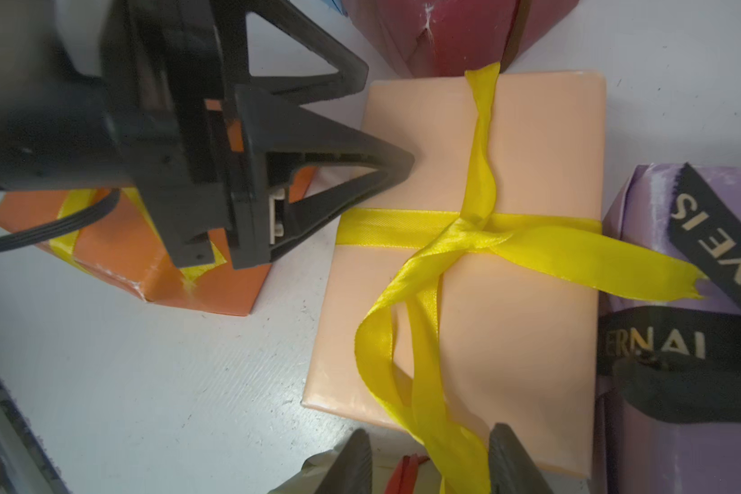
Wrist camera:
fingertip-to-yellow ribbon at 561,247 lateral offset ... Right 6 centimetres
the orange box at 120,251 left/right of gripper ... Left
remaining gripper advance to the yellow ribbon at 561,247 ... 5 centimetres
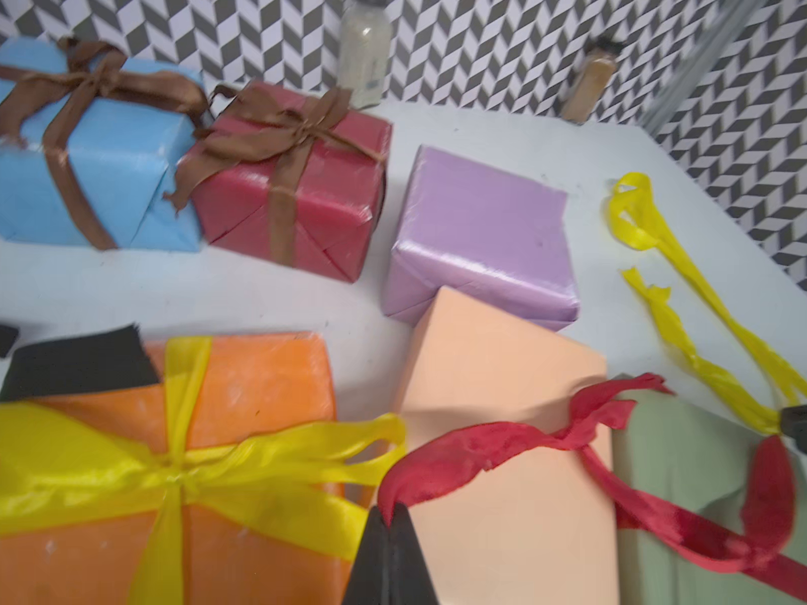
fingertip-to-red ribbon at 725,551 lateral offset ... Right 19 centimetres
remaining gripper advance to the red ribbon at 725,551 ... 4 centimetres
